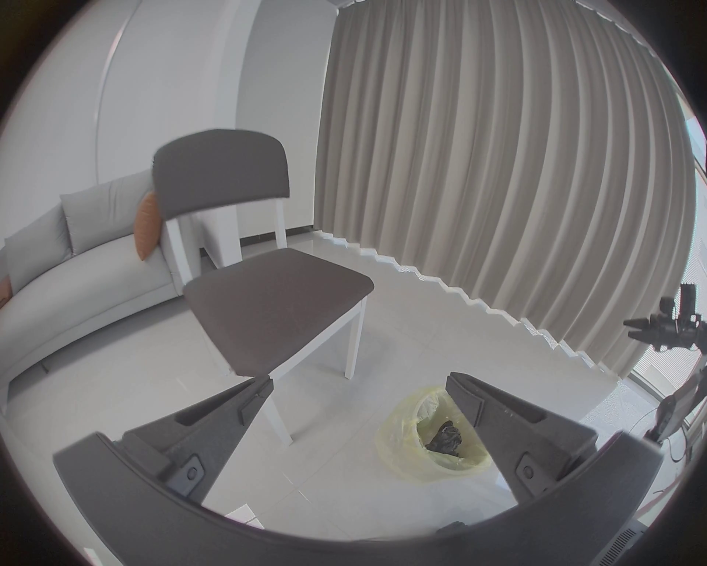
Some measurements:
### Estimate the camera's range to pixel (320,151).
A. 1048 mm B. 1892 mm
B

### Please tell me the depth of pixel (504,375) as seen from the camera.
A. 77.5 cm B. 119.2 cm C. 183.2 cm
A

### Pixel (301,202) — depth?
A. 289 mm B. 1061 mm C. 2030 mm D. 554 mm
C

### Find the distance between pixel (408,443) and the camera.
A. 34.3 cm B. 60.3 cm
A

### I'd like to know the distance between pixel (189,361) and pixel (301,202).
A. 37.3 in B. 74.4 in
B

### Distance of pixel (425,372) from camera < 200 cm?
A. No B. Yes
B

